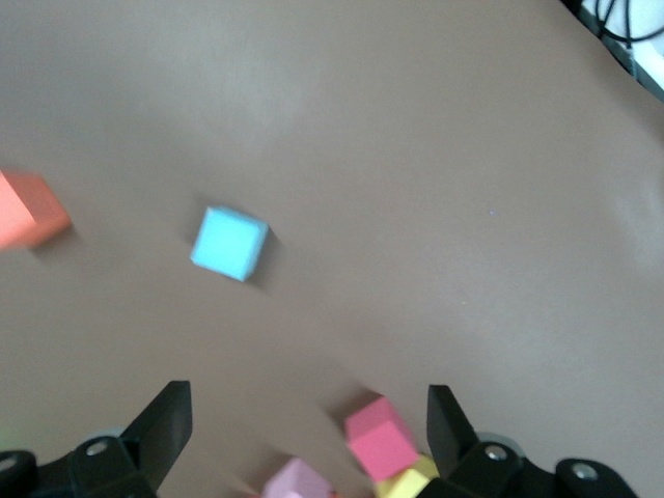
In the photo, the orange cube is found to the left of the gripper.
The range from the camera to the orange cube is 433 mm.
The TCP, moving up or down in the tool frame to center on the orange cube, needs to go 88 mm up.
